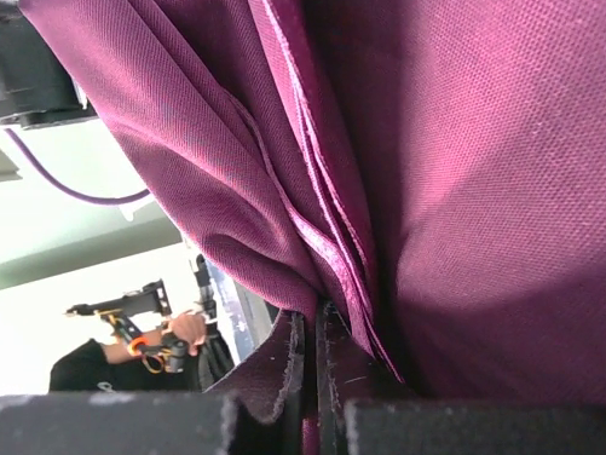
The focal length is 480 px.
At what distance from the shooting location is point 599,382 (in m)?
0.06

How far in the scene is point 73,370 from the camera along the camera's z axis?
1102mm

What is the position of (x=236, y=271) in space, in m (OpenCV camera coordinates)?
(-0.019, 0.013, 0.134)

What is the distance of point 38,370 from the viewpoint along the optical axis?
209.2cm

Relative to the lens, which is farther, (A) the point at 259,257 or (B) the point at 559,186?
(A) the point at 259,257

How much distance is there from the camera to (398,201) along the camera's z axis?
10.5cm

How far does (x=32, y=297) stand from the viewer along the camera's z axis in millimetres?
2146

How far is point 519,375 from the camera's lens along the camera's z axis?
8.1cm

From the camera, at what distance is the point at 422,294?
10.4cm

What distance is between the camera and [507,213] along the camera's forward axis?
0.240 feet

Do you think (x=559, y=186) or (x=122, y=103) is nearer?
(x=559, y=186)

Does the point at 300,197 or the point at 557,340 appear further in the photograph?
the point at 300,197

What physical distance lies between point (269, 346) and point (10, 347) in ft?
8.02

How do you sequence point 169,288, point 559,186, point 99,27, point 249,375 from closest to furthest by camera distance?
point 559,186
point 249,375
point 99,27
point 169,288

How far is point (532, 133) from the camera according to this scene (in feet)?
0.21

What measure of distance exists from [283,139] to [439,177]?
1.88 inches

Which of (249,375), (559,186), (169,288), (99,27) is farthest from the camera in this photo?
(169,288)

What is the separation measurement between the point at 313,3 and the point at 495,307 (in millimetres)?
78

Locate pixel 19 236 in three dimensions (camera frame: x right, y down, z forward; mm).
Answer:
(-1239, 41, 2097)

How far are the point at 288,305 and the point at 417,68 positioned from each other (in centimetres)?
7.3

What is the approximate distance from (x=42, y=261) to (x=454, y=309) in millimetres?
2511

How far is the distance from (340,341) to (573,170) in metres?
0.06

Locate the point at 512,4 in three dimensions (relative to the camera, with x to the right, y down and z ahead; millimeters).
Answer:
(27, -29, 62)
